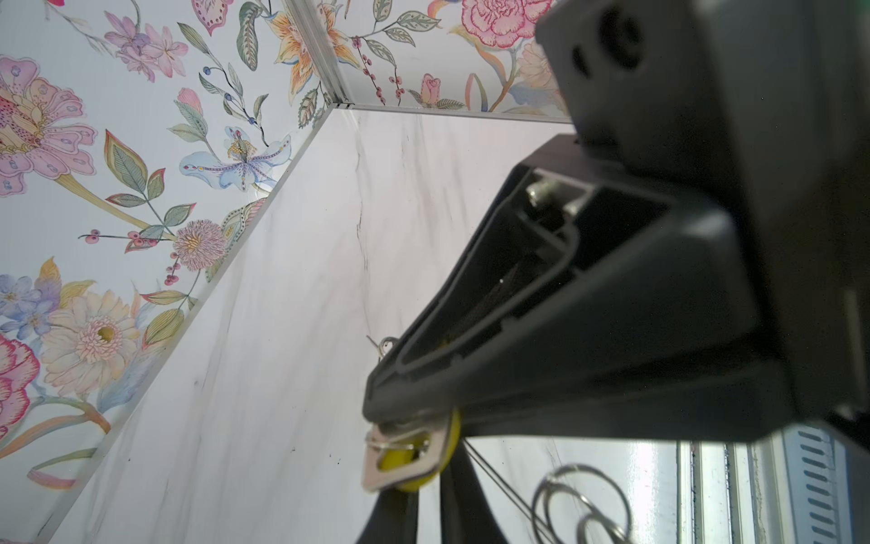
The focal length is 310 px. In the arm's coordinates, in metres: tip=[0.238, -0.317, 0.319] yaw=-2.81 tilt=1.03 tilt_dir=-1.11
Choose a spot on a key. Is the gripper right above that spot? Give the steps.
Key: at (400, 454)
Going straight down, the gripper lands at: (427, 441)
Offset right in the picture ≈ -0.003 m
Offset up in the picture ≈ -0.003 m
Picture right, in the arm's axes = (cos(yaw), sin(yaw)) = (cos(-2.81), sin(-2.81)) = (-0.946, -0.326)
Picture up, in the arm's axes = (-sin(yaw), cos(yaw)) = (0.326, -0.946)
Move = offset right * picture right + offset up * picture up = -0.003 * (-0.946, -0.326) + (-0.003) * (0.326, -0.946) = (0.002, 0.004) m
Target = tip + move = (0.238, -0.317) + (0.002, 0.004) = (0.240, -0.313) m
Length of the move = sqrt(0.002^2 + 0.004^2) = 0.004 m
Lined up (within 0.02 m)? 0.004 < 0.02, so yes
